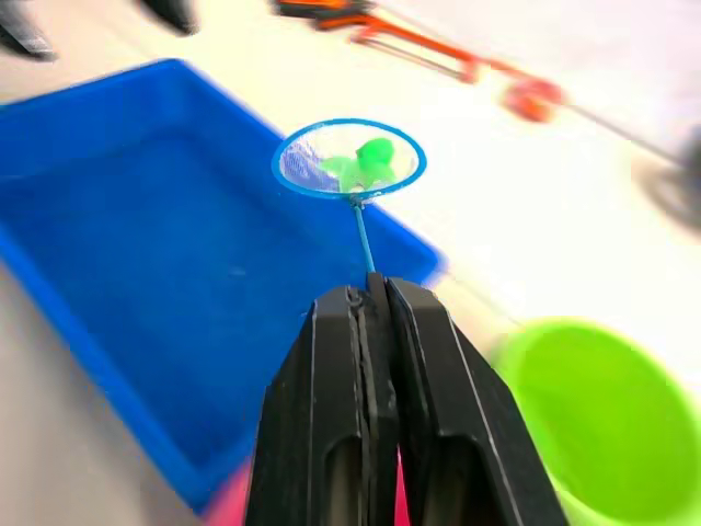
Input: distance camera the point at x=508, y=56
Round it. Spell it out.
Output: Sixty-one centimetres.
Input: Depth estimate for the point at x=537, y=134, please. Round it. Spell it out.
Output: Fifty-one centimetres.
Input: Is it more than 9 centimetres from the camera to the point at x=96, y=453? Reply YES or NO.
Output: YES.
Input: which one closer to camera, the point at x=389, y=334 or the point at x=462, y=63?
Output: The point at x=389, y=334.
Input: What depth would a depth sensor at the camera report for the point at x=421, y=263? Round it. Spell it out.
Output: Twenty-eight centimetres.
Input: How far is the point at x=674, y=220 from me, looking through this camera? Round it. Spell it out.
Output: Forty-four centimetres.
